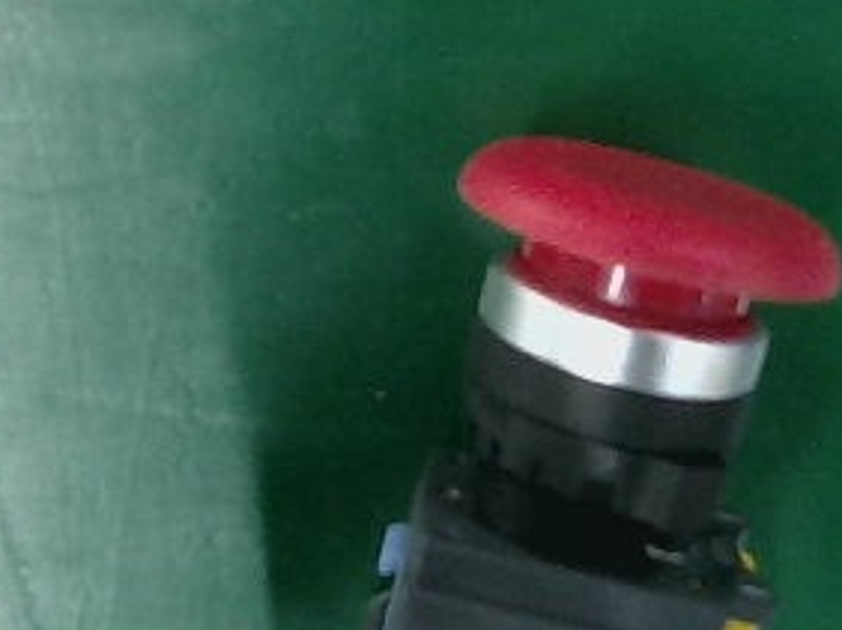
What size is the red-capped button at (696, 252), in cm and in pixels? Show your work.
Actual span ≈ 4.3 cm
Edge pixels: (461, 186), (834, 292)
Span in the image = √((834 - 461)² + (292 - 186)²) = 388 px
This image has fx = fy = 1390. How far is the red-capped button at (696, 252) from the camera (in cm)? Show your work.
Depth = focal length × actual span / span in the image = 1390 × 4.3 / 388 = 15.4 cm
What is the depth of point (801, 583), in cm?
16.7
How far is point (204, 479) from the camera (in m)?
0.166
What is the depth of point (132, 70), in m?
0.160
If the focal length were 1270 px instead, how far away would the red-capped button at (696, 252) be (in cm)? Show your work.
Depth = focal length × actual span / span in the image = 1270 × 4.3 / 388 = 14.1 cm
